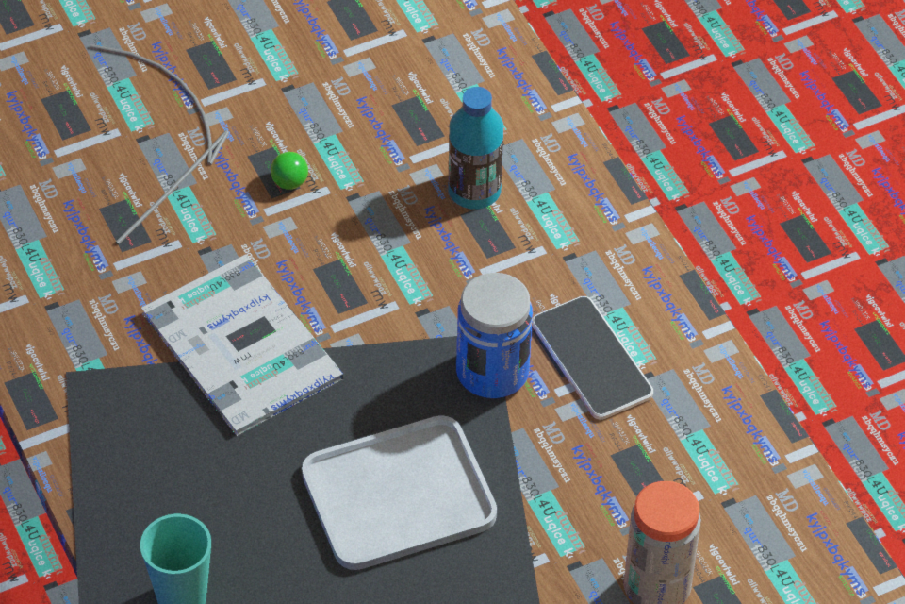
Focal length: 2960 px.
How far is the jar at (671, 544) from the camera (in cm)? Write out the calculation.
True size: about 6.5 cm
Endpoints: (628, 539), (697, 547)
Size in pixels = sqrt((697 - 628)^2 + (547 - 539)^2) = 69 px
Distance from the camera = focal length * true size / size in pixels = 2960 * 6.5 / 69 = 278.8 cm
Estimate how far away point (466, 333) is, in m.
2.900
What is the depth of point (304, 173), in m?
3.114
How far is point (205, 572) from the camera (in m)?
2.759
